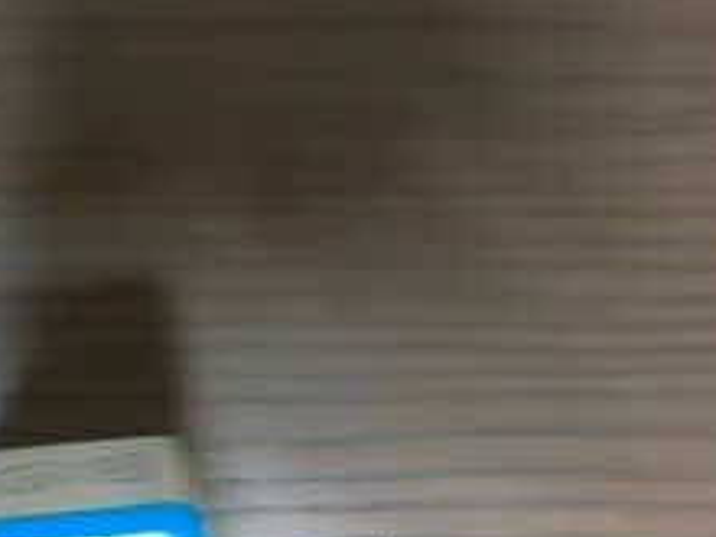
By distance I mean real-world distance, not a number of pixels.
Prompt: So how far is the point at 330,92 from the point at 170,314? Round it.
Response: around 4 centimeters

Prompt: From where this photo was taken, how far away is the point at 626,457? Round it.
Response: around 16 centimeters

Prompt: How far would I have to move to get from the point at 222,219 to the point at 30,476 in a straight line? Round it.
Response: around 4 centimeters

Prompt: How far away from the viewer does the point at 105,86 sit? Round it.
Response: around 14 centimeters

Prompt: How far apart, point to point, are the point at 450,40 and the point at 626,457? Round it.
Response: around 6 centimeters

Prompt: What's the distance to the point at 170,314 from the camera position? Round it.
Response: around 14 centimeters

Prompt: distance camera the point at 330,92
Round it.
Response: around 15 centimeters

